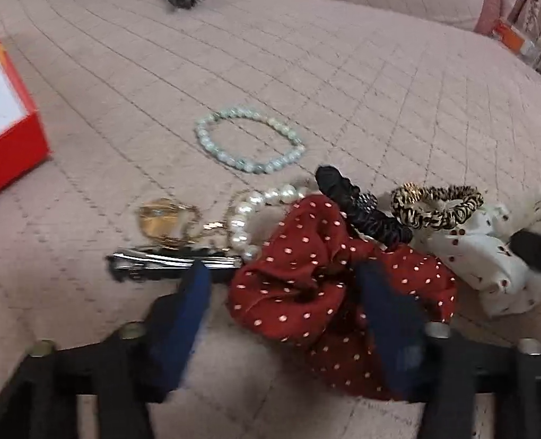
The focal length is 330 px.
Give me the direct distance from the spot at [325, 251] to the spot at [294, 272]. Measure in centimetres. Tell me briefly.
About 1.6 centimeters, straight-line.
As seen in the photo, which lies farther from the camera: the spot at [101, 256] or the spot at [199, 112]? Tell me briefly.
The spot at [199, 112].
the depth at the spot at [294, 272], in centimetres? Tell me briefly.
The camera is 10.6 centimeters from the spot at [294, 272].
What's the range from the camera to the spot at [174, 348], in centimetres? Tell me briefly.
I'd estimate 7.8 centimeters.
distance from camera to the spot at [134, 66], in centimetres? Tell me briefly.
I'd estimate 22.0 centimeters.
I'd like to know the distance between the spot at [101, 256] and the spot at [372, 82]. Measure in centimetres. Tell me briefly.
26.0 centimeters
How far back from the lens is the spot at [372, 82], in centimetres? Tell me briefly.
About 26.9 centimeters from the camera.
From the camera, how far is the spot at [325, 251], in centimetres? Tell me briefly.
Estimated at 11.4 centimeters.
